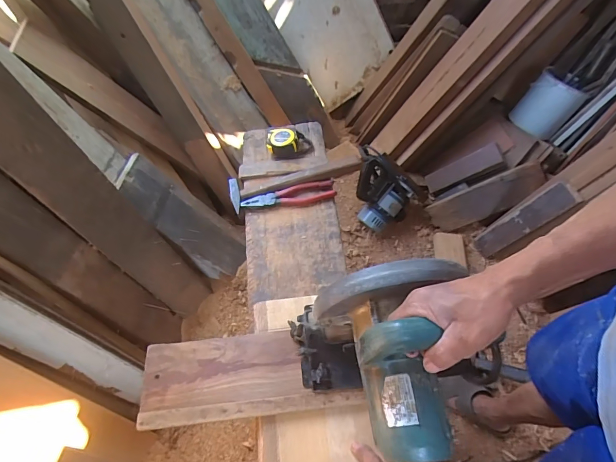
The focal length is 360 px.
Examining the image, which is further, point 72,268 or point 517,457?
point 517,457

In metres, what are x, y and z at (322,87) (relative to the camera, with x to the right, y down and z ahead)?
(0.058, -0.561, 1.406)

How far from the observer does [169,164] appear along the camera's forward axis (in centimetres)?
105.4

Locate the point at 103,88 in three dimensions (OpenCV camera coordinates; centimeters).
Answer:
(-50.4, -35.2, 88.5)

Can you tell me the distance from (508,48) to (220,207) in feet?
3.359

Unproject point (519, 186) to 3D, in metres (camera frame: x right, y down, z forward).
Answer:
(0.724, -0.154, 1.231)

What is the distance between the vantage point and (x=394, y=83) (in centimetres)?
135.4

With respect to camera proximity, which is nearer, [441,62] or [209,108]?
[209,108]

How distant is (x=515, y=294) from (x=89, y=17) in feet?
3.254

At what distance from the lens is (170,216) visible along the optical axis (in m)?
0.934

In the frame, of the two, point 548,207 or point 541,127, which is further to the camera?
point 541,127

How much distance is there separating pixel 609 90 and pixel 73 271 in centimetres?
159.4

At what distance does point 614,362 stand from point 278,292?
496 millimetres

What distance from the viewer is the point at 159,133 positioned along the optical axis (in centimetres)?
101.0

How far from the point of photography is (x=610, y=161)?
95.9 cm

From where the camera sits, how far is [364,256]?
1.274 metres

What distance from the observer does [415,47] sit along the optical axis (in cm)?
130.5

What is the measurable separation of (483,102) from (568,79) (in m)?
0.349

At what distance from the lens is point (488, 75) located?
1123mm

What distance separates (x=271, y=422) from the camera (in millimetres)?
509

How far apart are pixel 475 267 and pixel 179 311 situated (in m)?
1.011

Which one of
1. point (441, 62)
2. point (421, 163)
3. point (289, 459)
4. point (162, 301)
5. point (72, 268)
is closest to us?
point (289, 459)

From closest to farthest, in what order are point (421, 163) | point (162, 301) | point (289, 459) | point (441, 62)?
point (289, 459) → point (162, 301) → point (441, 62) → point (421, 163)
